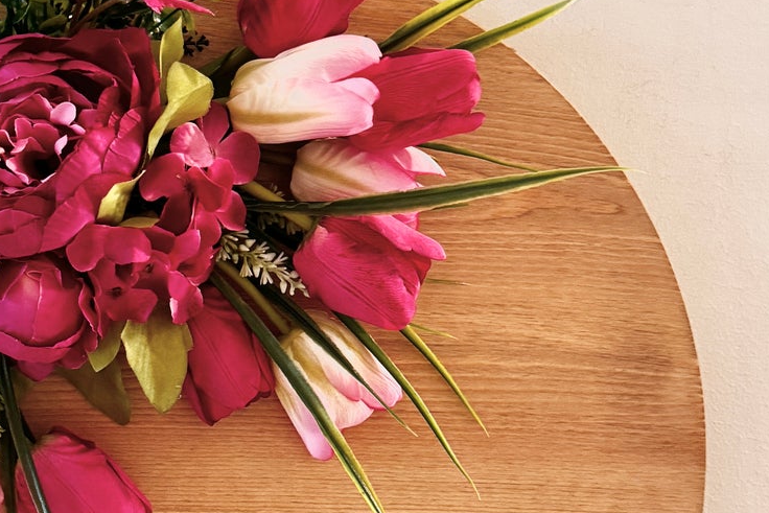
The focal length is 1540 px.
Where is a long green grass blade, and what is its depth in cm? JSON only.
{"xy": [450, 192], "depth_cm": 48.2}
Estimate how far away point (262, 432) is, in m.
0.560
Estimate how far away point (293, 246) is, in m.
0.527
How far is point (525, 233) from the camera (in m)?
0.568
